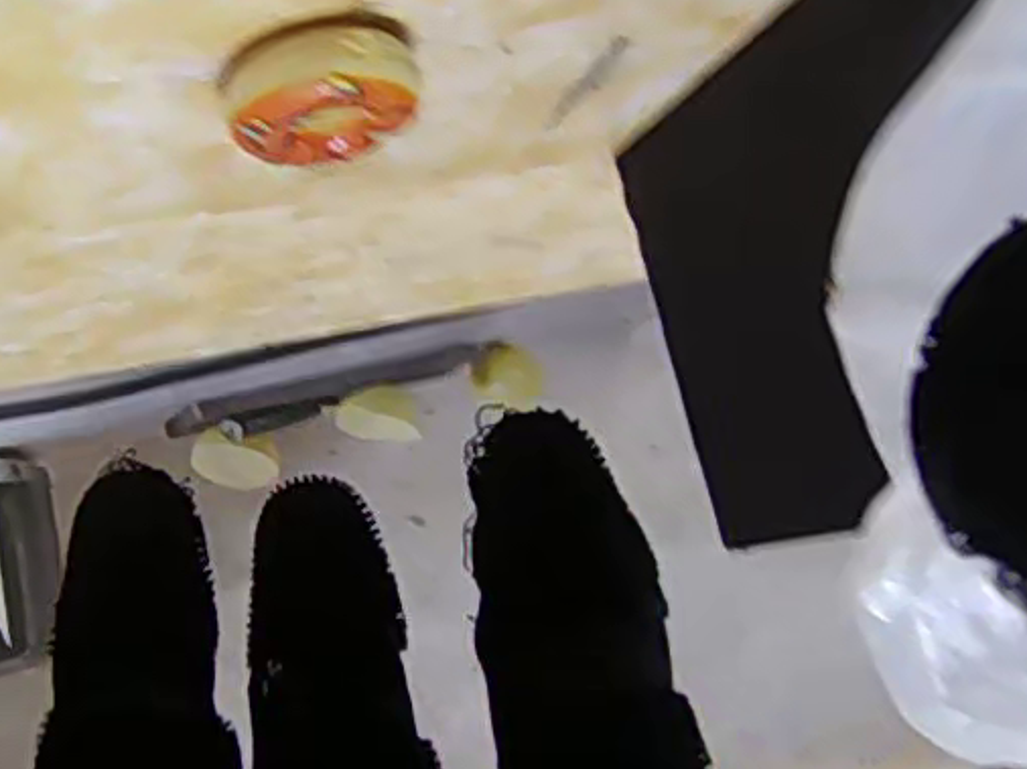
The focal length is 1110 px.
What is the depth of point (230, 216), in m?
0.369
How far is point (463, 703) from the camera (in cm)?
57.1
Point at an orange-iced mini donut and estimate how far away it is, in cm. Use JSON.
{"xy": [319, 90], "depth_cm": 25.7}
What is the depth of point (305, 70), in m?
0.253
